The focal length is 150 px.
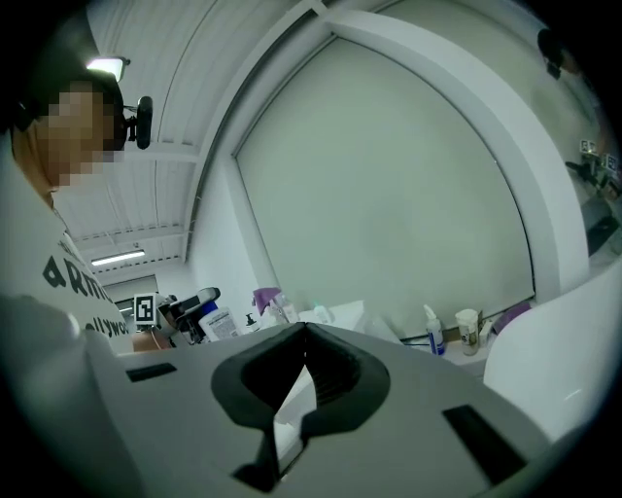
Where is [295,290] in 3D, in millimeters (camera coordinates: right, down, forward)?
(-110, 294, 1082)

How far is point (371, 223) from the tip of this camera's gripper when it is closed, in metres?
0.67

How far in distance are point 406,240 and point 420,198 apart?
192 mm

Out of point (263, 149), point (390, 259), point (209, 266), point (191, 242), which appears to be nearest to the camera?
point (390, 259)

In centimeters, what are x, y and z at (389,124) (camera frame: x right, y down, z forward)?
(37.4, -60.1, 51.7)

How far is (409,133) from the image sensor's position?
476 mm

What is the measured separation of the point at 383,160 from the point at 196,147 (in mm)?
1986

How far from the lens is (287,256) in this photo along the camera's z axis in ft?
3.54

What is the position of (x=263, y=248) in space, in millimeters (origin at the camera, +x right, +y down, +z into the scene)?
(-404, -25, 1236)

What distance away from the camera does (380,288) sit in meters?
0.69

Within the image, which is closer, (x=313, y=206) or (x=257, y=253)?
(x=313, y=206)

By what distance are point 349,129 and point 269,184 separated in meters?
0.70

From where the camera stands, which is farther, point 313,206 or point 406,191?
point 313,206

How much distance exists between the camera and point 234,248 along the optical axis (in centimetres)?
125.5

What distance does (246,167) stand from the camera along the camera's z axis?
1266 mm

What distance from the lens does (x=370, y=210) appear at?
66.5cm

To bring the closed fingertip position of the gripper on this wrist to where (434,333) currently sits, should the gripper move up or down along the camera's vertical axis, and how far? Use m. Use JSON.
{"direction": "down", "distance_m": 0.284}

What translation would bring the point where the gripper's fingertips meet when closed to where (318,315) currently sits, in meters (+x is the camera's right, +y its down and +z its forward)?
(0.042, 0.233, 0.514)

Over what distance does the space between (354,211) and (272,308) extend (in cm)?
73.6

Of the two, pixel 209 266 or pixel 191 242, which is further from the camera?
pixel 191 242

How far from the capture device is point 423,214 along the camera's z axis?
1.721 feet

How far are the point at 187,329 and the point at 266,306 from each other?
2.050 ft

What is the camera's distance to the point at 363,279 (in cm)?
74.6

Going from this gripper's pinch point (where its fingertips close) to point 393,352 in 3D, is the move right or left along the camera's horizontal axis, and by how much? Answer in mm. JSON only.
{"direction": "right", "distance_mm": 50}

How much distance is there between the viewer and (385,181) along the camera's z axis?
1.953 ft

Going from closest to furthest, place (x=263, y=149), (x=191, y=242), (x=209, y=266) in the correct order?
(x=263, y=149) → (x=209, y=266) → (x=191, y=242)

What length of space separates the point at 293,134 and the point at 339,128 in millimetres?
361
